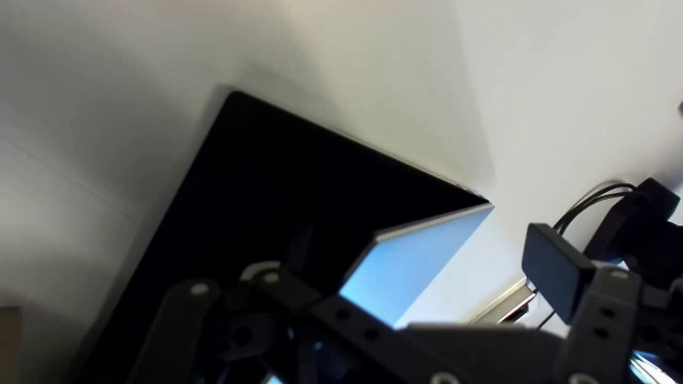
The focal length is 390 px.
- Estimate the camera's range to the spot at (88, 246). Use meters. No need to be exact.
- Its depth is about 0.18 meters.
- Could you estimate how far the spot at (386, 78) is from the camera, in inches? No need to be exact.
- About 8 inches from the camera.
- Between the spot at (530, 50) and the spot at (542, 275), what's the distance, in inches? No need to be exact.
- Approximately 6 inches.
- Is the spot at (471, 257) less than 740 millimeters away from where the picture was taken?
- yes
